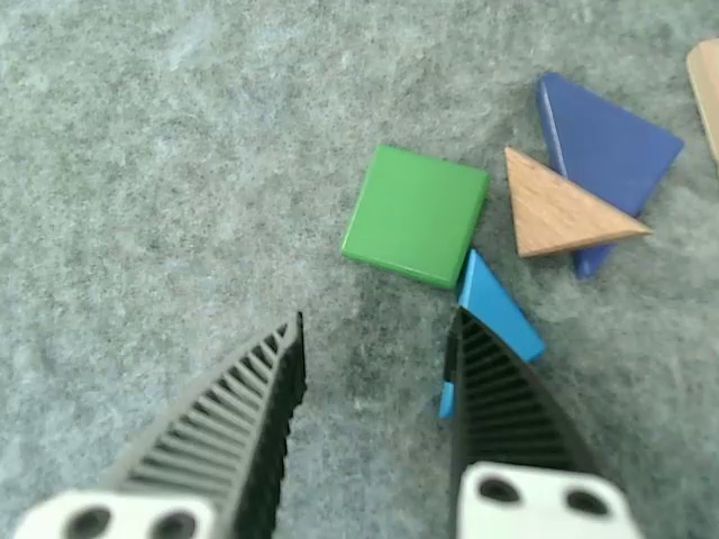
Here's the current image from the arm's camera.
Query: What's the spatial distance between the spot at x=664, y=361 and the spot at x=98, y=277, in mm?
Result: The 3D distance between the spot at x=664, y=361 and the spot at x=98, y=277 comes to 157 millimetres.
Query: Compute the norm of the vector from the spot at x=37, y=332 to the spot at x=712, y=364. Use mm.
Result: The spot at x=37, y=332 and the spot at x=712, y=364 are 185 millimetres apart.
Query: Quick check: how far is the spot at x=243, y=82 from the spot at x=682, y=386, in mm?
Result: Going straight from the spot at x=243, y=82 to the spot at x=682, y=386 covers 149 millimetres.
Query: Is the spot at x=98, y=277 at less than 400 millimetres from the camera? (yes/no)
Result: yes
